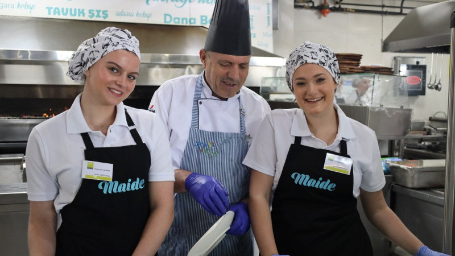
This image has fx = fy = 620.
(1) I'm checking: the purple latex glove at (x=208, y=193) further than 1.5 metres from the camera?
Solution: Yep.
(2) Camera distance of the chef hat at (x=100, y=50) in m?
Solution: 2.00
(3) Need depth of the white polo shirt at (x=70, y=148) from the camera. (in m)
Solution: 2.00
(4) closer one? the name badge at (x=97, y=170) / pixel (x=193, y=152)
Solution: name badge at (x=97, y=170)
(5) Tell me the distance from the viewpoint to pixel (x=117, y=124). (in m)
Solution: 2.08
(6) Report the depth value at pixel (x=346, y=182). (in m)
Solution: 2.21
(7) Can you tell how far pixel (x=141, y=146) is from the camera in m?
Solution: 2.09
